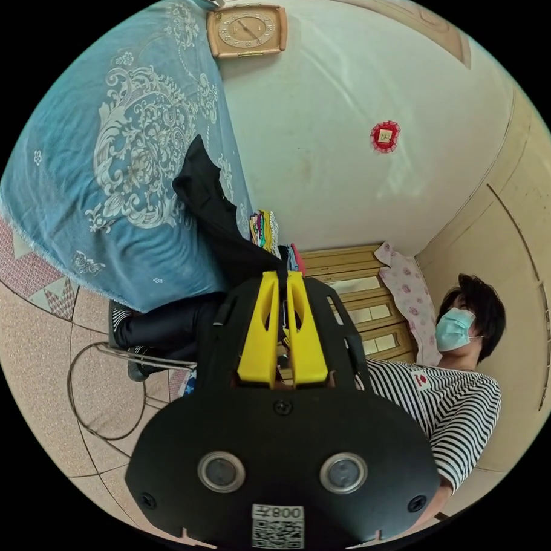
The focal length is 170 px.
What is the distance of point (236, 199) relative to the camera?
4.323ft

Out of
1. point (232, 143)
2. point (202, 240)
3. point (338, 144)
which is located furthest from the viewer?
point (338, 144)

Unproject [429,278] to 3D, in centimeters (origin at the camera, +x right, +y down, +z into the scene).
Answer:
(350.7, 5.3, 292.4)

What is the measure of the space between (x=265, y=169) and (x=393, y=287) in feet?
8.836

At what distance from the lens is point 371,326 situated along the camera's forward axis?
242.0cm

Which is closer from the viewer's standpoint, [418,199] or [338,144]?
[338,144]

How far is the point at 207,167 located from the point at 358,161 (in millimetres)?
1683

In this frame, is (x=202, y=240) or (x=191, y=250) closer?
(x=191, y=250)

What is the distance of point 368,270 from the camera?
9.060ft

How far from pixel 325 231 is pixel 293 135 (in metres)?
1.638

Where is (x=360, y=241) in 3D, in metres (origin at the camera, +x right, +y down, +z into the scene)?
(1.597, -0.655, 2.925)

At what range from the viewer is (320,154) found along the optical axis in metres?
1.471

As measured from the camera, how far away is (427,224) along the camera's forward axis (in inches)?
96.76

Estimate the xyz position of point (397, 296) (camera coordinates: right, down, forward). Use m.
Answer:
(2.065, 0.354, 2.439)

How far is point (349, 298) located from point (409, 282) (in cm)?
124.3

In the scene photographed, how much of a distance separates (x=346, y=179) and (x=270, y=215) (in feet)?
3.371

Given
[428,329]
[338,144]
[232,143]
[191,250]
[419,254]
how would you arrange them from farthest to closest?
[419,254], [428,329], [338,144], [232,143], [191,250]

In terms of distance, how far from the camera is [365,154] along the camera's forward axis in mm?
1434

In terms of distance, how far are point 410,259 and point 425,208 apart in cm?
169.5

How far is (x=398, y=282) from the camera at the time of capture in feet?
8.352

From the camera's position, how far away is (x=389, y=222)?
96.44 inches

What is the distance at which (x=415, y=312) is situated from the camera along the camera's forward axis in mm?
2238

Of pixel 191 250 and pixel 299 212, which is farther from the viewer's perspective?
pixel 299 212
